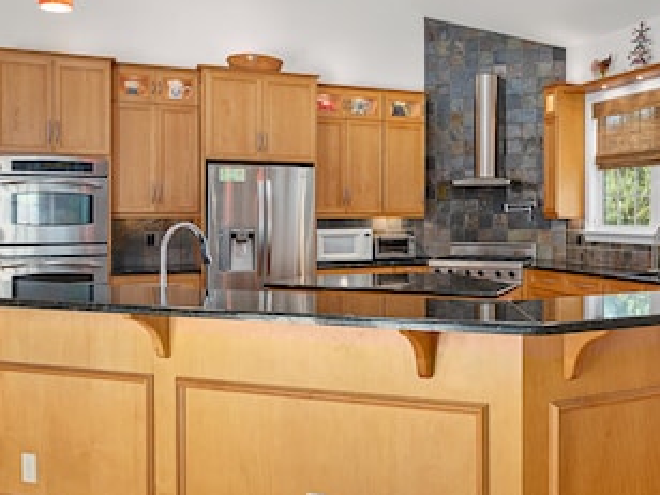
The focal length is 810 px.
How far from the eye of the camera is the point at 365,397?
253 cm

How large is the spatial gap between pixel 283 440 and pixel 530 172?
519 cm

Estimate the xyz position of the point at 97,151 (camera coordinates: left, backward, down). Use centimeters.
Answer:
(168, -626, -71)

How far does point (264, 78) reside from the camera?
6654mm

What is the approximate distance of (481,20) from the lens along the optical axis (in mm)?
7182

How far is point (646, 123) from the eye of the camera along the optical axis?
612 cm

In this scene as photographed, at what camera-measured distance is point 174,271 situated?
6.41 metres

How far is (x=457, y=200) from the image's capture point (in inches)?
296

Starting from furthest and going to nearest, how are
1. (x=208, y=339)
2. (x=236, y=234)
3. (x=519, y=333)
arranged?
1. (x=236, y=234)
2. (x=208, y=339)
3. (x=519, y=333)

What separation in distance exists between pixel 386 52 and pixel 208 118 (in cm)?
187

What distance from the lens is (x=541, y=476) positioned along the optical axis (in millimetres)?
2317

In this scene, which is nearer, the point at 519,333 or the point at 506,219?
the point at 519,333

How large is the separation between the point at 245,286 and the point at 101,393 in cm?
206

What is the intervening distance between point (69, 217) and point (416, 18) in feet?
11.6

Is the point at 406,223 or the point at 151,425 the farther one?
the point at 406,223

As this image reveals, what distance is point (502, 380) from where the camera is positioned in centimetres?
232

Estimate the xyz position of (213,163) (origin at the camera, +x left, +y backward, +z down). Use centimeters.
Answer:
(89, -649, -65)

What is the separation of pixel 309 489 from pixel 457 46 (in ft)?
18.4

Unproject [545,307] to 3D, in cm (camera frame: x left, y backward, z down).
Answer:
(-68, -247, 19)

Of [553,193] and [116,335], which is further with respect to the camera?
[553,193]

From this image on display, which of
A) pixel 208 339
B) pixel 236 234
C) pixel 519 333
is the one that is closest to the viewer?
pixel 519 333

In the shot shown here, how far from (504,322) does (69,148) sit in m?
4.75

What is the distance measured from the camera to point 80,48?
663cm
